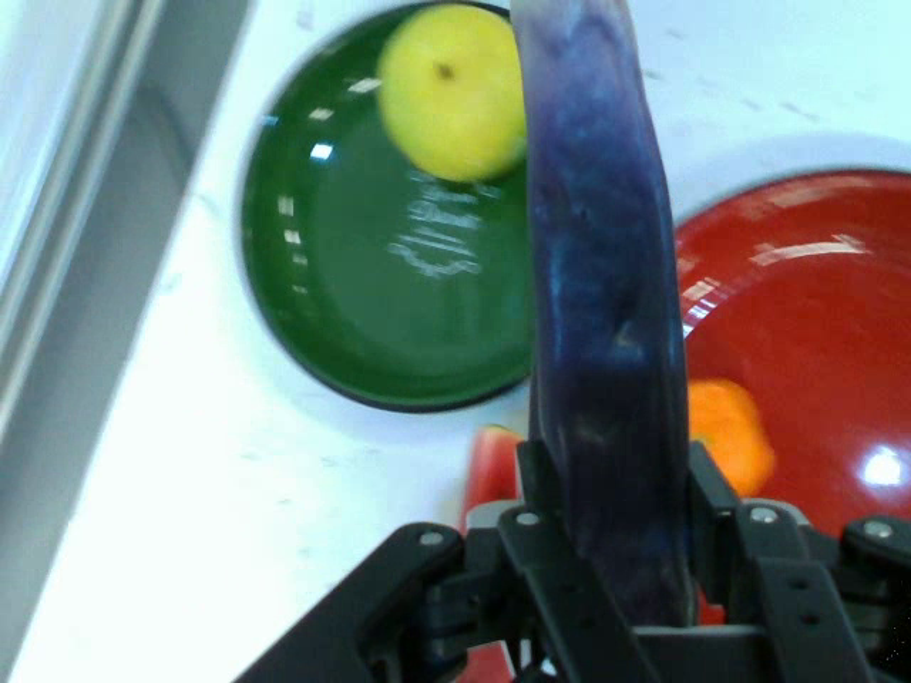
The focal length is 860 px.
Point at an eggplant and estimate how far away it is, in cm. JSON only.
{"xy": [608, 413], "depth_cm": 16.0}
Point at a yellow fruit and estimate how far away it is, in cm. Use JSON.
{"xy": [450, 91], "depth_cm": 42.3}
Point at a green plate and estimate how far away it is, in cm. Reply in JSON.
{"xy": [390, 271], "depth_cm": 49.3}
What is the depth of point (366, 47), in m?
0.49
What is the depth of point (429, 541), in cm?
13.6
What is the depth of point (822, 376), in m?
0.42
